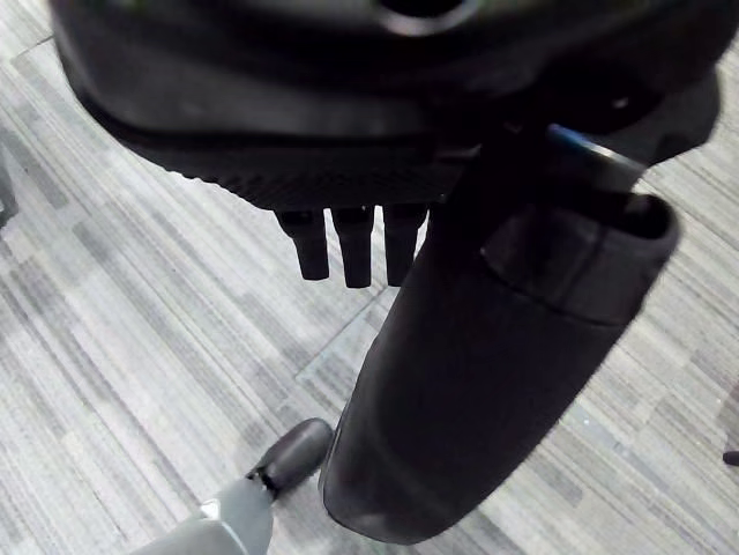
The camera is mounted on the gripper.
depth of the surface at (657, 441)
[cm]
Around 61.8 centimeters
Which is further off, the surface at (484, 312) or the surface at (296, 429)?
The surface at (296, 429)
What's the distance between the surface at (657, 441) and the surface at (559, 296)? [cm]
Around 77.4 centimeters
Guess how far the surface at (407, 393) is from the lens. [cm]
Around 7.1 centimeters
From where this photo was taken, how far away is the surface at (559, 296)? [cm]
Around 5.0 centimeters
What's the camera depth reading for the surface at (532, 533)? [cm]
Around 55.0 centimeters
